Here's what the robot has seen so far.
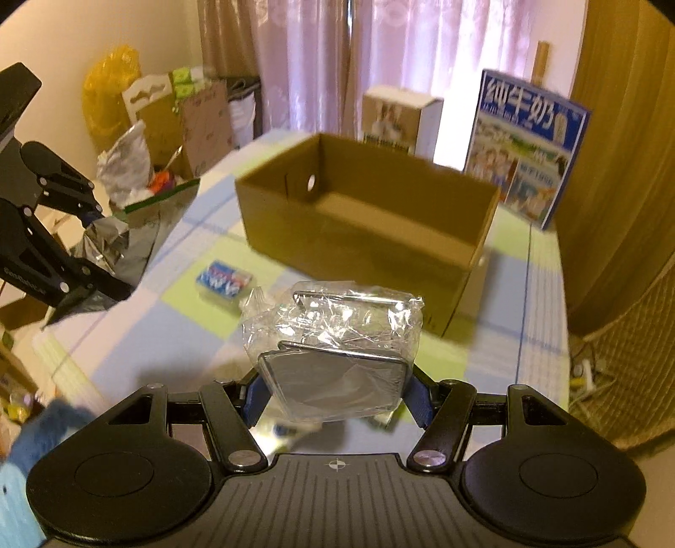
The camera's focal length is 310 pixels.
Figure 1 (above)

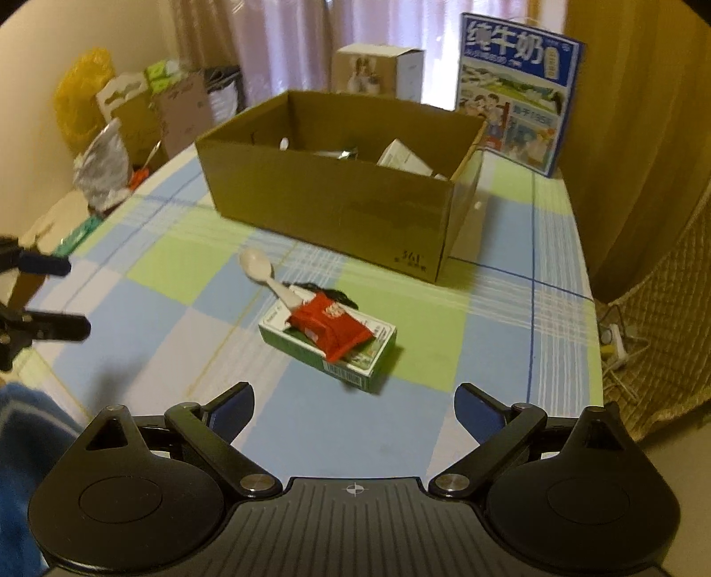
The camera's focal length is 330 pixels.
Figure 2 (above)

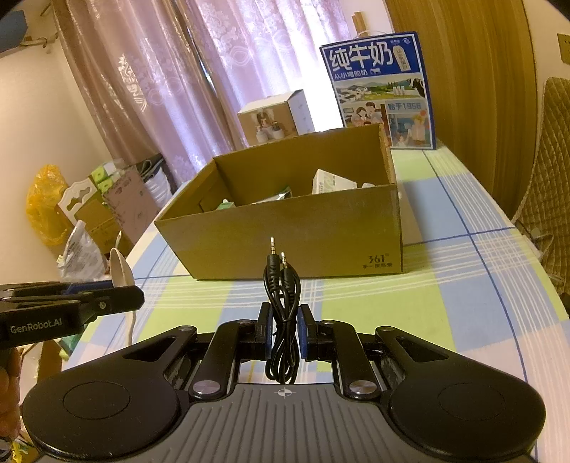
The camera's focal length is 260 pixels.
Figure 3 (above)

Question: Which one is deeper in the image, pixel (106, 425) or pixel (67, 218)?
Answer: It would be pixel (67, 218).

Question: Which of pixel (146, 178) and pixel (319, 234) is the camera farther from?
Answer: Farther: pixel (146, 178)

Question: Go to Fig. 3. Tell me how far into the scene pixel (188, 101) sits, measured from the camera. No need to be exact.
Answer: Looks like 1342 mm.

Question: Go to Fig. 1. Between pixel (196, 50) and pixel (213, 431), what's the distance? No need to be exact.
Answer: 2236 mm or so.

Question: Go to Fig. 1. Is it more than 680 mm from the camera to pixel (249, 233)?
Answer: no

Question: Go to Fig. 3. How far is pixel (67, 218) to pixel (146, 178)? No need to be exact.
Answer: Roughly 540 mm in a straight line.

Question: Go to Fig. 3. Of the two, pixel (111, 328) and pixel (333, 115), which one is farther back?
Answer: I think pixel (333, 115).

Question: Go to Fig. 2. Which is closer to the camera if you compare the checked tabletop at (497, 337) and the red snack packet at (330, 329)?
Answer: The red snack packet, it seems.

